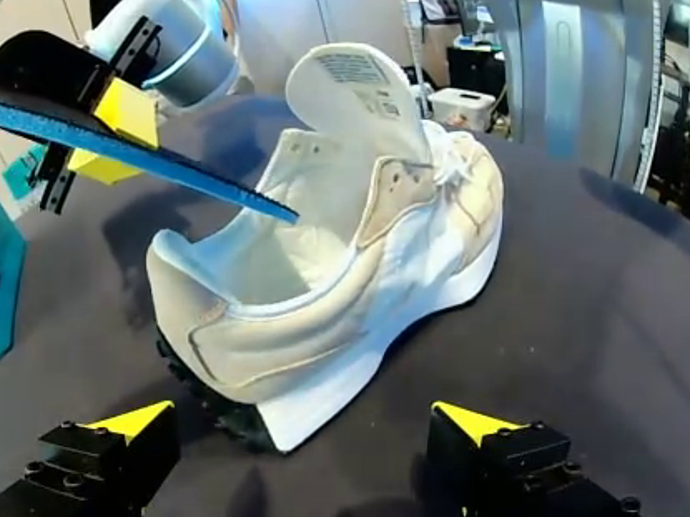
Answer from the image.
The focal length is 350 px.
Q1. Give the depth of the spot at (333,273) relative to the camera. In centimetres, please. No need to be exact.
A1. Depth: 14 cm.

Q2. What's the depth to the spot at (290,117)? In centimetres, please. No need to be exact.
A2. The spot at (290,117) sits about 61 cm away.

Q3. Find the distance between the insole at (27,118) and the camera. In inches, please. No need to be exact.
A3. I'd say 2 in.

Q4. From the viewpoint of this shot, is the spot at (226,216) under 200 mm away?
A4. No.

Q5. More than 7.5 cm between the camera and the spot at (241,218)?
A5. Yes.

